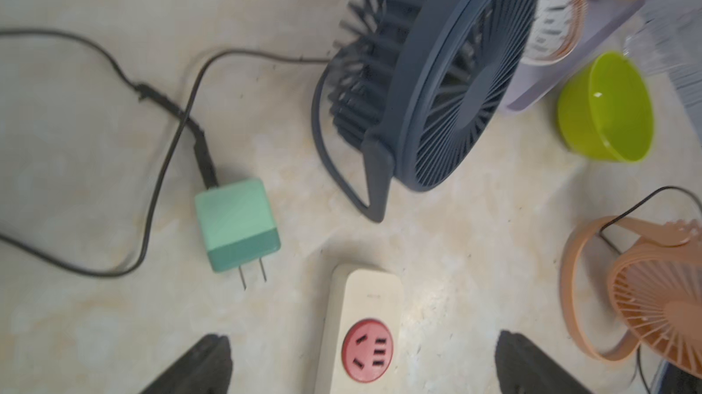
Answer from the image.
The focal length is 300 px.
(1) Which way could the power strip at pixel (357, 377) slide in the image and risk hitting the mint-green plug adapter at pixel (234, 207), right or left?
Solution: Left
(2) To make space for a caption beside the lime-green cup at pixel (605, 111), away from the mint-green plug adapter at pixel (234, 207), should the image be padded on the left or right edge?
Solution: Right
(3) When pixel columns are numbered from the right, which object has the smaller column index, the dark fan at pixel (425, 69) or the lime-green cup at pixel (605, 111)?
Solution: The lime-green cup
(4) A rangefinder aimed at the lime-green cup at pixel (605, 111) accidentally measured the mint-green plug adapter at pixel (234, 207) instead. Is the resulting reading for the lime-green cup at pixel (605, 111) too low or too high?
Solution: Too low
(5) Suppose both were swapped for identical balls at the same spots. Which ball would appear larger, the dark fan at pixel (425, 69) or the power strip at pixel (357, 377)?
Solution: The dark fan
